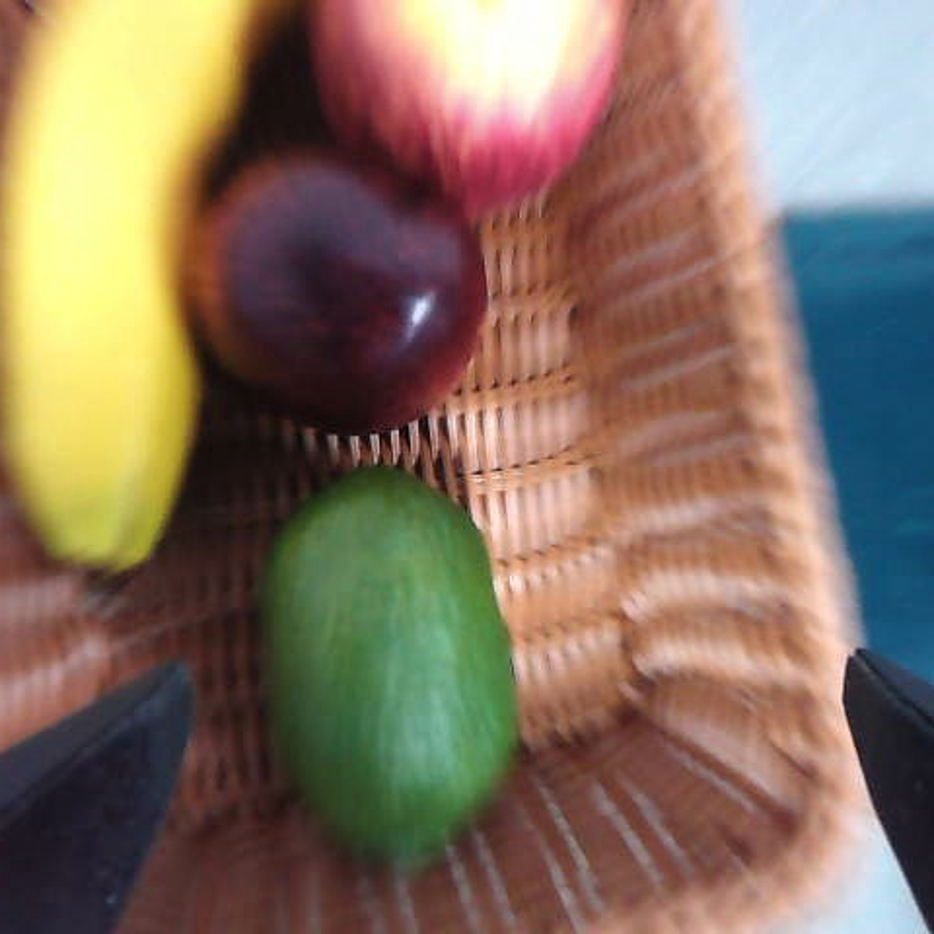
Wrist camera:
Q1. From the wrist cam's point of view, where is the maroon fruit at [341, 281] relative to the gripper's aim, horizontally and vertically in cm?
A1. 3.7 centimeters to the left, then 4.4 centimeters up

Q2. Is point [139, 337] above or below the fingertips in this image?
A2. Above

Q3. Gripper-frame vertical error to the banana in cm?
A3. 8.1 centimeters up

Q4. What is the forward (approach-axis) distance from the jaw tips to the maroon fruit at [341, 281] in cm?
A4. About 7.5 centimeters

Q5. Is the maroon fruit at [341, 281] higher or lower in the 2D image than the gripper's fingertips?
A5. Higher

